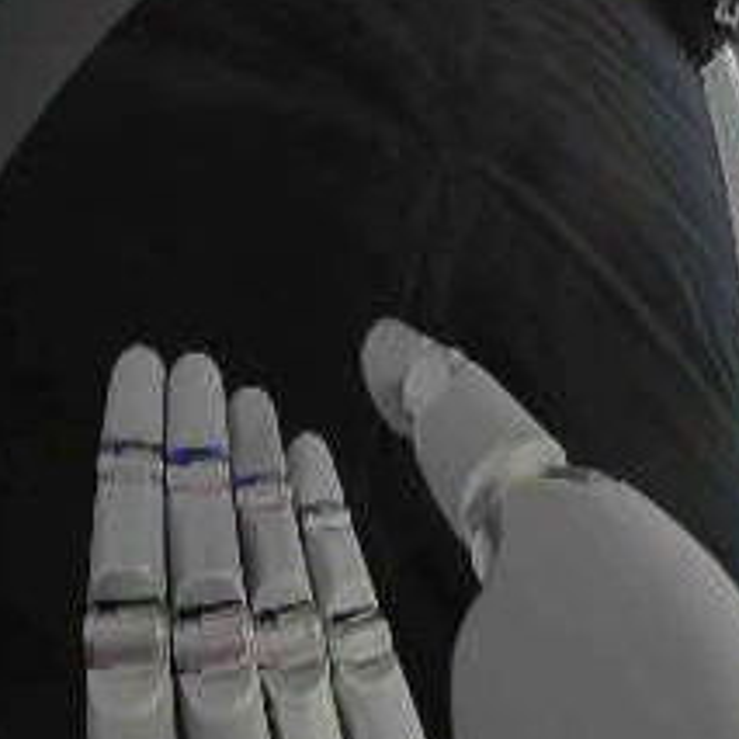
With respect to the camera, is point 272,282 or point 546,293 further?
point 546,293

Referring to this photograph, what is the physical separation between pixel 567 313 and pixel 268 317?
66.9cm

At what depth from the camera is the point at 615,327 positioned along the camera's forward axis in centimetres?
108.4

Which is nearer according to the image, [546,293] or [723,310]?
[546,293]

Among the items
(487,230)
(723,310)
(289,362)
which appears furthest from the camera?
(723,310)

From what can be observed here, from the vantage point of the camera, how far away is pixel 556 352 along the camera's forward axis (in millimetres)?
954

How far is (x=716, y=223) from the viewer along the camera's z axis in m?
1.737

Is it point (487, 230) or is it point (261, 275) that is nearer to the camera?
point (261, 275)

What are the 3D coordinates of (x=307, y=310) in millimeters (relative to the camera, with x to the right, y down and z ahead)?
(-95, -74, 728)

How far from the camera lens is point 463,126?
3.421ft

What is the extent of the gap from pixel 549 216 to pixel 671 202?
80.9 centimetres

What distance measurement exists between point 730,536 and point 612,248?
79.1 cm

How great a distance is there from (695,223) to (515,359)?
130.5 cm

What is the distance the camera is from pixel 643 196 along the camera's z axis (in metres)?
1.392

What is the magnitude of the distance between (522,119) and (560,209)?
0.228 m

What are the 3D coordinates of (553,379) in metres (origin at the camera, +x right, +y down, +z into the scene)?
(0.380, 0.007, 0.926)

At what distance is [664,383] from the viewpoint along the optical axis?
1127 millimetres

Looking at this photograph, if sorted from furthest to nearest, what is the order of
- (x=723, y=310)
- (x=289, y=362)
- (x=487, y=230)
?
(x=723, y=310)
(x=487, y=230)
(x=289, y=362)

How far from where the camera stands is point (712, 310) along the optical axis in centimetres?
143.2

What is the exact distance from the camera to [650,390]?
3.556 ft

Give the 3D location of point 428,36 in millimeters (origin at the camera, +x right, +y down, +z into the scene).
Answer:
(123, -679, 1101)

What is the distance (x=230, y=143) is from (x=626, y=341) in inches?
38.12

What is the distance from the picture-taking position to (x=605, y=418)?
0.968m
